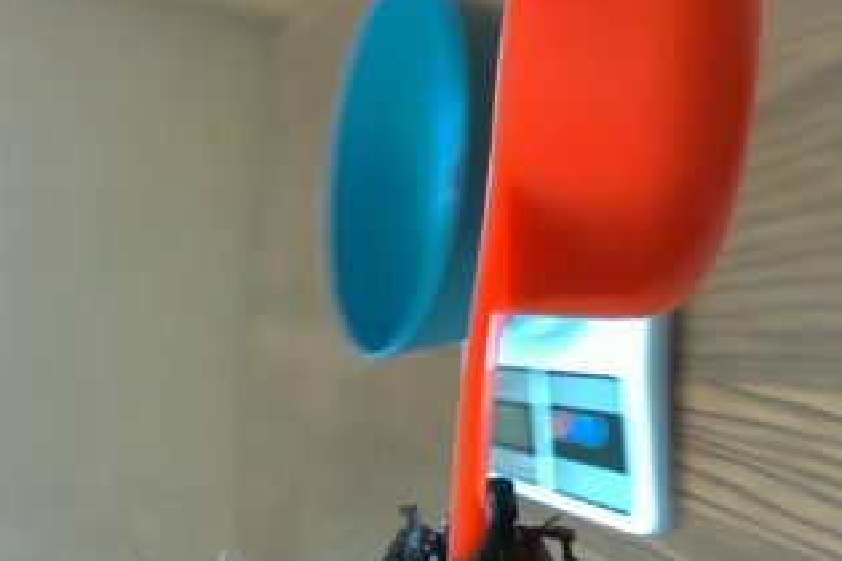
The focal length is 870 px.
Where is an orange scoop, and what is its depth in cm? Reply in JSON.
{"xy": [629, 9], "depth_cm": 9.3}
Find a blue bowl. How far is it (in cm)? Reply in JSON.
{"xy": [410, 145], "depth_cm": 45.4}
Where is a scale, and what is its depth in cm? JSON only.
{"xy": [584, 367], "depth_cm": 37.1}
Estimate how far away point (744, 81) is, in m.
0.099
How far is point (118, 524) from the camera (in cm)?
105.2
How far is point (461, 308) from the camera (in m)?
0.337
